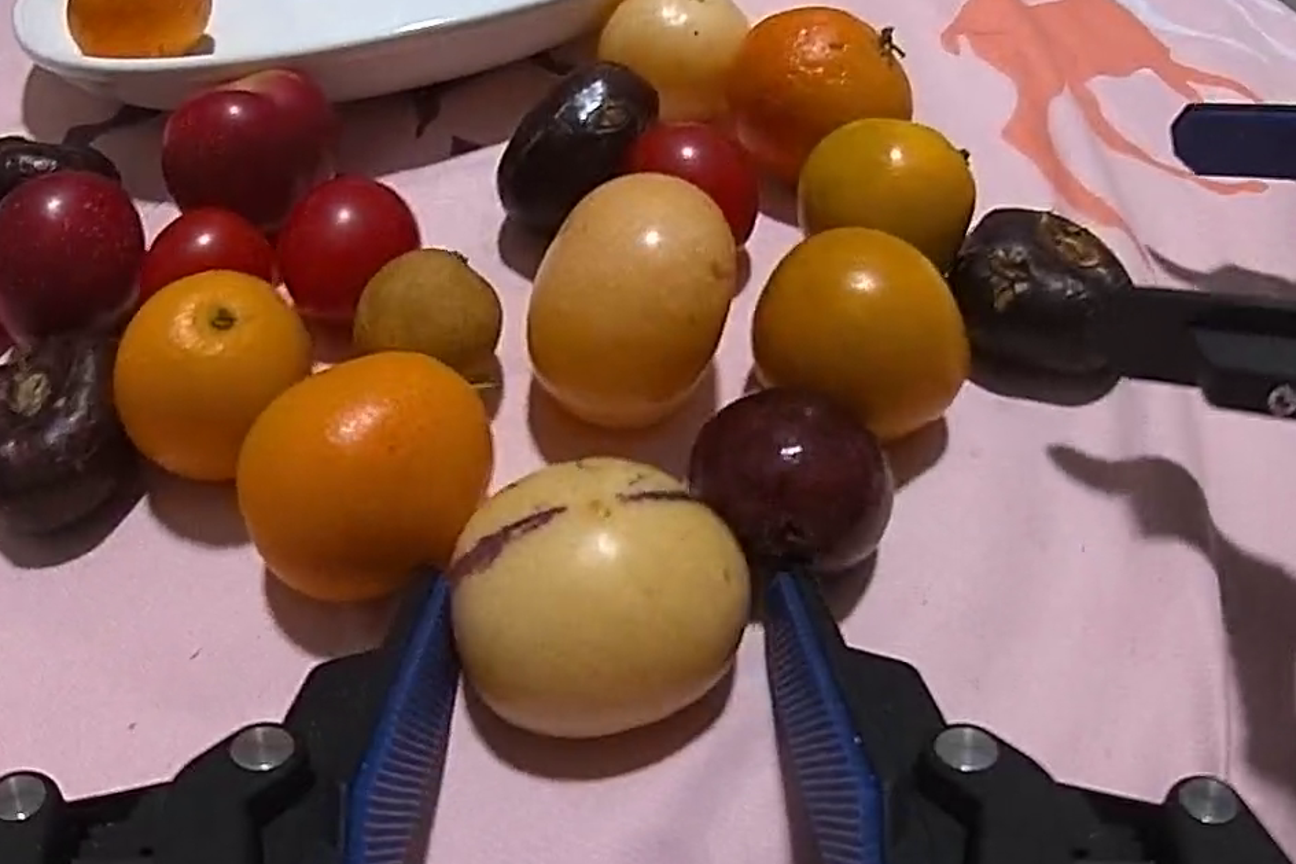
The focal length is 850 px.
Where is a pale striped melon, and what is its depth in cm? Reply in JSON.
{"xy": [600, 596], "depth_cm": 9.7}
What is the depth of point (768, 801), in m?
0.104
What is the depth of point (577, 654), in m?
0.096
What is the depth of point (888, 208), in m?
0.150
